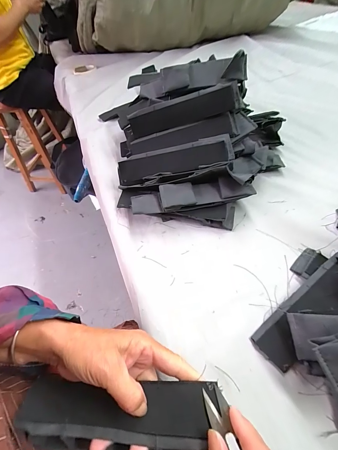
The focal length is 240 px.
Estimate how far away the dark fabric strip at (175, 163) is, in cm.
41.3
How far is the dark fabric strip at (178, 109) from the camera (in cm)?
43.2
